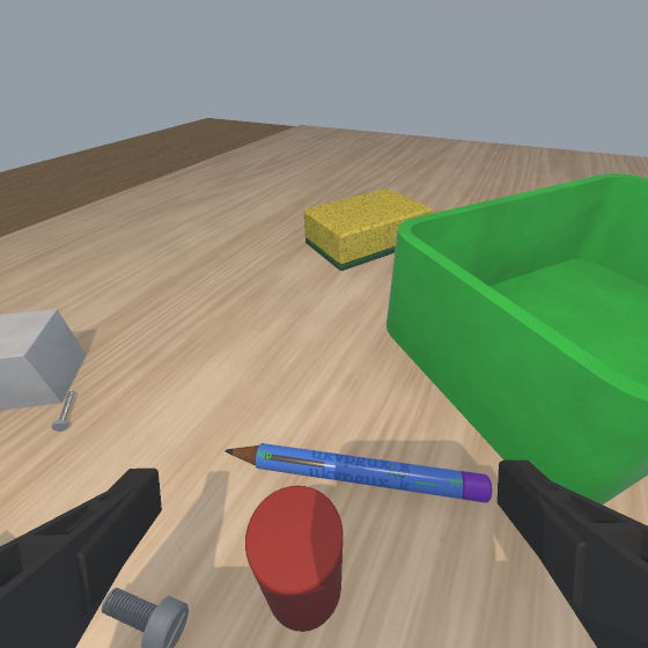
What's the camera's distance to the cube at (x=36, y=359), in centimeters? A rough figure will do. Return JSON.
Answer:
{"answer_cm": 19}
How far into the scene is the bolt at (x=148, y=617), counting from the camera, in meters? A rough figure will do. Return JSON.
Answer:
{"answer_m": 0.12}
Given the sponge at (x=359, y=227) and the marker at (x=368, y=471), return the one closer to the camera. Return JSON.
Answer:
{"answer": "marker"}
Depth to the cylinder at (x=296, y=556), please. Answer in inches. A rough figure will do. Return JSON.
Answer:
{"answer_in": 4}
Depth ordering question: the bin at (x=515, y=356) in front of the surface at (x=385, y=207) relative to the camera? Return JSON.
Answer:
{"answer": true}
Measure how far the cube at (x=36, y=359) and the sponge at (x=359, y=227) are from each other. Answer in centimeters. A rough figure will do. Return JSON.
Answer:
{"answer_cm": 24}
